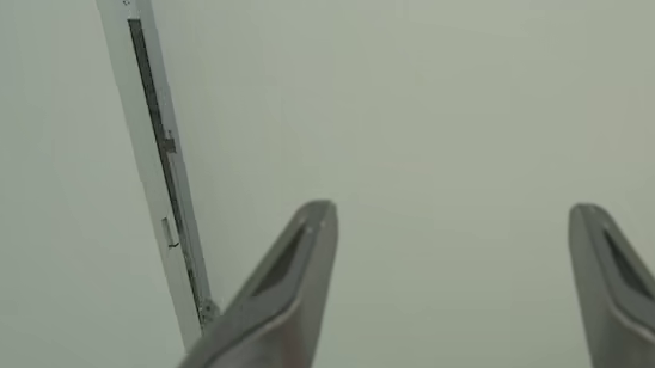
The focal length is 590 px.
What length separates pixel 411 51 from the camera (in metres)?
0.65

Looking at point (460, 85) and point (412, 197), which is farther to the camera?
point (412, 197)

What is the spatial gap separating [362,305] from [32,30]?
48.9 centimetres

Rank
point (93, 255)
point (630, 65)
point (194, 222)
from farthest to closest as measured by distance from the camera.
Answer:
1. point (194, 222)
2. point (93, 255)
3. point (630, 65)

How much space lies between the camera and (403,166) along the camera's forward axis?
698 mm

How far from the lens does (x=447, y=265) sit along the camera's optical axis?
2.331 feet

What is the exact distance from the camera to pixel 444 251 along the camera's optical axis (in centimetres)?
70.6

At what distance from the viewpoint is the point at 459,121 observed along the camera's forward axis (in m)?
0.64

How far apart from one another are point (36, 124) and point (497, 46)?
0.44 m

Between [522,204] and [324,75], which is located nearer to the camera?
[522,204]

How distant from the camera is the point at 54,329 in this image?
0.57 meters

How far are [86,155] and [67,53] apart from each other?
0.09m

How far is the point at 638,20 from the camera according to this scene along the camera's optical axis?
1.702 ft

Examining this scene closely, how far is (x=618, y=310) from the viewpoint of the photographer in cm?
7.4

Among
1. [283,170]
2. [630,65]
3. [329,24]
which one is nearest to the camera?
[630,65]

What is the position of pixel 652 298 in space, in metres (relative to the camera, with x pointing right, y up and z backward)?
(0.046, -0.016, -0.076)

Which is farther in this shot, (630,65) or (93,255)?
(93,255)

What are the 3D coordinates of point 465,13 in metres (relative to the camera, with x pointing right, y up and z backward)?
(0.146, 0.181, -0.603)

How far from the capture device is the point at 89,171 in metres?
0.59

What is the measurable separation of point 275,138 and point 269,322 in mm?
703

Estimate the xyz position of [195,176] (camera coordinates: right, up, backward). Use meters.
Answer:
(-0.181, 0.011, -0.868)

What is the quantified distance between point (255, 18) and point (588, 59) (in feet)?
1.30

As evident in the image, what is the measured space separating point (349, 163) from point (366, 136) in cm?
4.3
